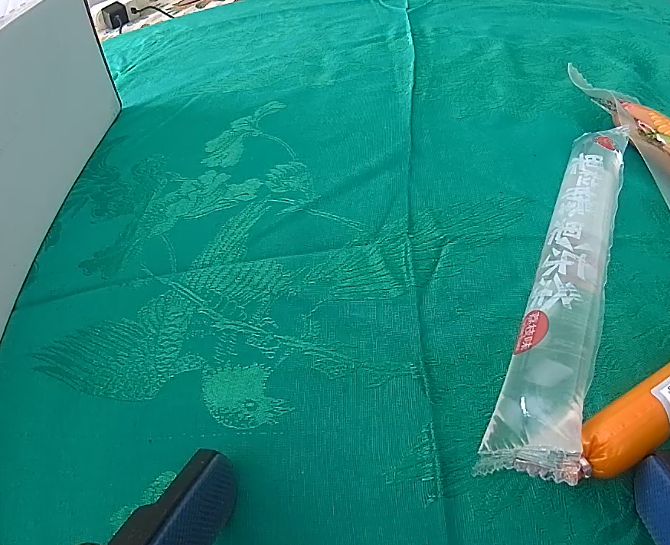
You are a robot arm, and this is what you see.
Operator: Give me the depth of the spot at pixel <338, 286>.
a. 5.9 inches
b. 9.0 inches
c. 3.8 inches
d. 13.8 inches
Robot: a. 5.9 inches
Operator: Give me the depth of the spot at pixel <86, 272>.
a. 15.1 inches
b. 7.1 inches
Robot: b. 7.1 inches
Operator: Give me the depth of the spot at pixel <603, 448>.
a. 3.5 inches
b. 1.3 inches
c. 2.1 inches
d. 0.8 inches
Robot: a. 3.5 inches
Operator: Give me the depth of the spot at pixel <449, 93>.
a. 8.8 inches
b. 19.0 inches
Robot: a. 8.8 inches
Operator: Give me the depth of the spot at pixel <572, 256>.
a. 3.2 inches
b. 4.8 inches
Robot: b. 4.8 inches
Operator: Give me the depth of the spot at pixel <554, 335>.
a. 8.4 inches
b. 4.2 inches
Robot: b. 4.2 inches
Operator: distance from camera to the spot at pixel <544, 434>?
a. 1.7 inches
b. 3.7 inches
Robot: b. 3.7 inches
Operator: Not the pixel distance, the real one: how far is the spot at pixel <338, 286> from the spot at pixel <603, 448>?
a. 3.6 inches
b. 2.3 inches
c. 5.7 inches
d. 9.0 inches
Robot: a. 3.6 inches
